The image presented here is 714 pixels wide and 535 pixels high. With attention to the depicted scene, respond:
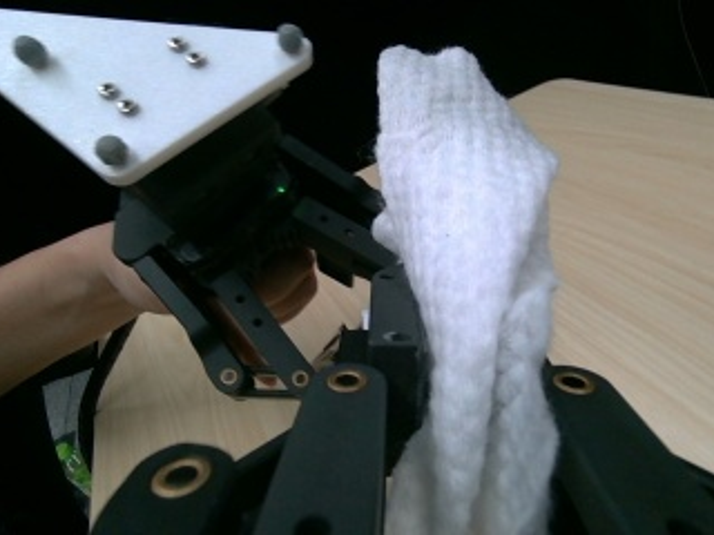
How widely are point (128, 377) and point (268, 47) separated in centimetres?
31.6

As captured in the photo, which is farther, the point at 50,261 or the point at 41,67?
the point at 50,261

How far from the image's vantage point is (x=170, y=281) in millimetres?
156

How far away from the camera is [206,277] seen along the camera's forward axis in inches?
6.28

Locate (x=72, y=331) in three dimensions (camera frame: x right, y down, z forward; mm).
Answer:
(-156, 35, 274)

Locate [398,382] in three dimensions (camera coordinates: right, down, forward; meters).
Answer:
(0.007, 0.019, 0.079)

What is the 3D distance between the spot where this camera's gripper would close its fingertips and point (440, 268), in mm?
32

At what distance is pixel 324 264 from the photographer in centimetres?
20.9

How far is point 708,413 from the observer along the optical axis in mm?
207

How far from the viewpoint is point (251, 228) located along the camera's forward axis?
0.547 feet

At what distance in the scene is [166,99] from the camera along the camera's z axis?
0.399 feet

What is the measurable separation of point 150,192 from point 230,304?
0.134ft

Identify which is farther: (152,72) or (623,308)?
(623,308)

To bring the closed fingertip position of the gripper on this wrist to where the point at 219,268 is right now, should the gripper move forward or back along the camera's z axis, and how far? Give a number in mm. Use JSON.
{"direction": "forward", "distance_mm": 50}

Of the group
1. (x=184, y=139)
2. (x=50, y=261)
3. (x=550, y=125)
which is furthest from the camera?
(x=550, y=125)

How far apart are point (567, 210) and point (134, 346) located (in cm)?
36.0

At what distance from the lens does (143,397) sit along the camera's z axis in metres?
0.345

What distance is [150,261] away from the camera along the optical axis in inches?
6.23

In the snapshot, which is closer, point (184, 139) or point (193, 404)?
point (184, 139)

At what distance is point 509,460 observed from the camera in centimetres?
6.8

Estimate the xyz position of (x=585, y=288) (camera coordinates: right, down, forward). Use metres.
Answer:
(0.141, 0.013, 0.291)

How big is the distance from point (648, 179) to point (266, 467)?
38.7 centimetres

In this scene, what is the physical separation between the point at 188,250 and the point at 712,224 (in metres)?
0.318

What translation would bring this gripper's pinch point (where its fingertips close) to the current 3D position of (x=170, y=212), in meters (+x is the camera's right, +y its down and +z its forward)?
(-0.071, -0.025, 0.037)

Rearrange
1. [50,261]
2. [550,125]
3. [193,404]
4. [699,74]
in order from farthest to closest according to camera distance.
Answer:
[699,74] > [550,125] > [193,404] > [50,261]

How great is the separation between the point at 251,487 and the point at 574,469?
1.69 inches

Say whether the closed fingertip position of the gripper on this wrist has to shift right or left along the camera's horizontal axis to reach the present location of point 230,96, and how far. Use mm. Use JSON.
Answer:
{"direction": "left", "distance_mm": 46}
